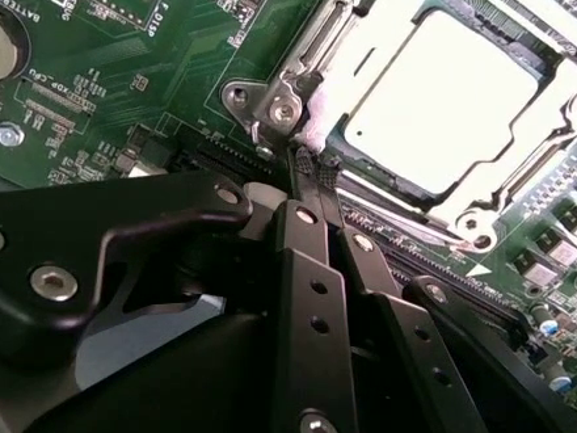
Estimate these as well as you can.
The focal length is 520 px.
- What's the depth of the cpu cover near (508, 177) in this frame?
1) 9 centimetres
2) 16 centimetres
- 2
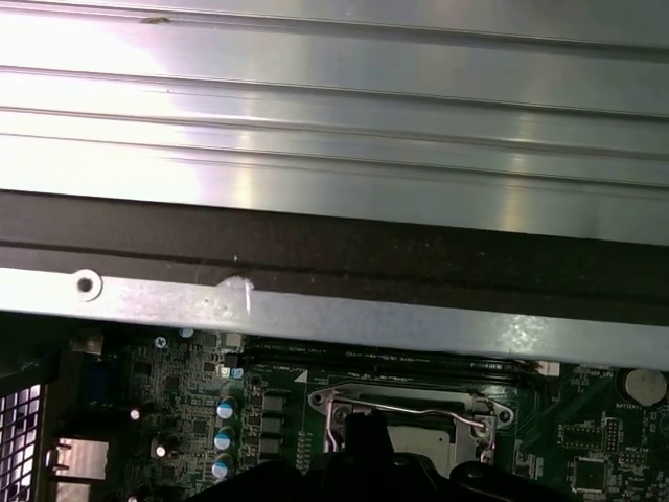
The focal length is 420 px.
- What's the depth of the surface at (476, 205) in this frame?
1) 24 centimetres
2) 68 centimetres
3) 115 centimetres
4) 40 centimetres
- 1
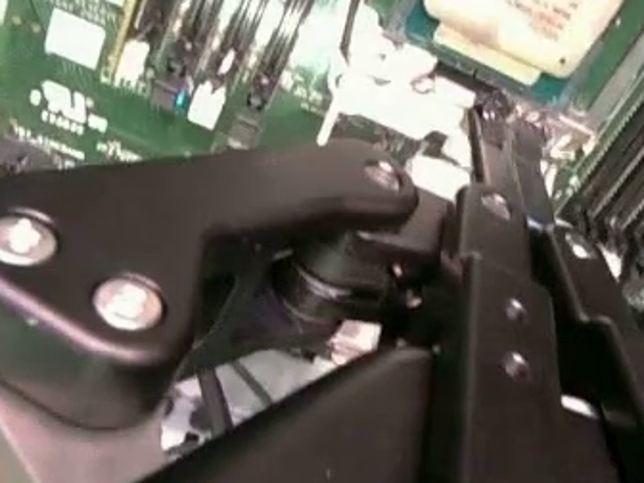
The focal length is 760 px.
- What's the depth of the surface at (94, 332) in this frame?
1) 1 centimetre
2) 7 centimetres
3) 3 centimetres
- 2
